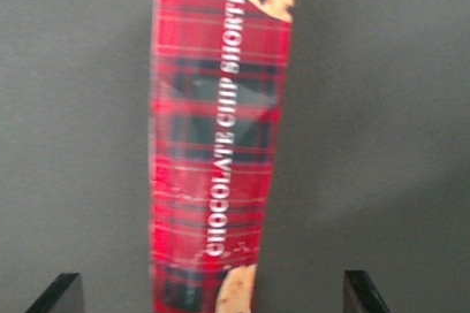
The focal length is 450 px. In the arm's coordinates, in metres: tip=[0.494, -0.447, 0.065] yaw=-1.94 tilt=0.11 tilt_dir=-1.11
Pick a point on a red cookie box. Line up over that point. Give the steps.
Red cookie box: at (215, 159)
Where the gripper would land: (209, 273)
Error right in the image ≈ 0.003 m
Error up in the image ≈ 0.047 m
Image right, in the arm's axes = (cos(yaw), sin(yaw)) = (cos(-1.94), sin(-1.94)) = (-0.361, -0.933)
Image up, in the arm's axes = (-sin(yaw), cos(yaw)) = (0.933, -0.361)
Move = error right × image right + error up × image up = 0.003 × (-0.361, -0.933) + 0.047 × (0.933, -0.361) = (0.043, -0.020) m
Target = tip + move = (0.494, -0.447) + (0.043, -0.020) = (0.537, -0.467) m
Length of the move = √(0.043² + (-0.020)²) = 0.047 m
Lined up to begin with (within 0.02 m)? 0.047 ≥ 0.02, so no
